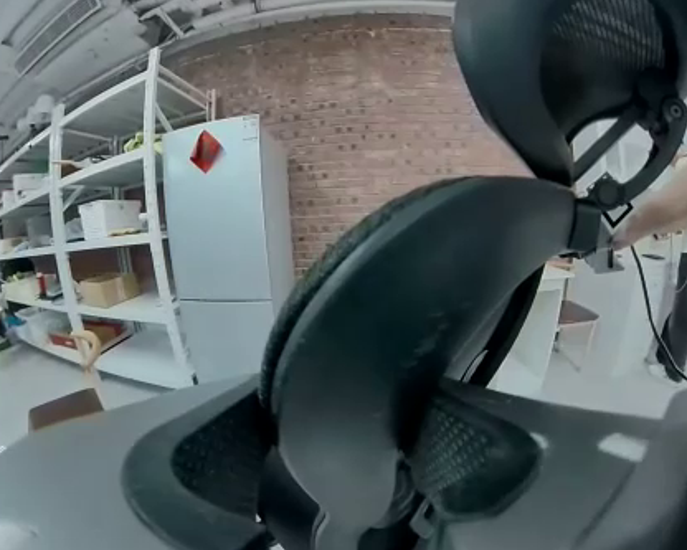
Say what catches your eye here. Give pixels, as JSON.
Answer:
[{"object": "backrest", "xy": [395, 369]}, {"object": "headrest", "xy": [587, 37]}]

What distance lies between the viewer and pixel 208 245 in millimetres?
1095

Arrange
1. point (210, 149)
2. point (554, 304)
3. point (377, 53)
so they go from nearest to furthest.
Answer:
point (210, 149), point (554, 304), point (377, 53)

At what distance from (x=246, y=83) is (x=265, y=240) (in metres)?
1.313

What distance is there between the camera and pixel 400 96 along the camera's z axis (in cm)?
141.7

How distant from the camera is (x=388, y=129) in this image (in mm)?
1479

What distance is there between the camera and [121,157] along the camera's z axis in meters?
0.953

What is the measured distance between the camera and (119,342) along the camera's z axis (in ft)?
5.601

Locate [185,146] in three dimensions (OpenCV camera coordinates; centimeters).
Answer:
(-74.6, -59.9, 96.9)

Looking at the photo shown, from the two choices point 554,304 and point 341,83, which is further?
point 341,83

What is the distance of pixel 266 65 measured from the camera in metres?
1.399

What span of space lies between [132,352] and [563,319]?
3000 mm

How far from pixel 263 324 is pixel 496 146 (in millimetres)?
1870

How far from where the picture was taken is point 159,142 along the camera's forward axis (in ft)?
3.331

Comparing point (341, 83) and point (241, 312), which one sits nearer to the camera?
point (241, 312)

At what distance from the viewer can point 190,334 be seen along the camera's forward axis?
1.227 metres

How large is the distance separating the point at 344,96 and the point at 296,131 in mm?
404

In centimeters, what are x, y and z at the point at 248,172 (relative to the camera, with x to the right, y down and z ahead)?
(-42.1, -45.0, 100.8)
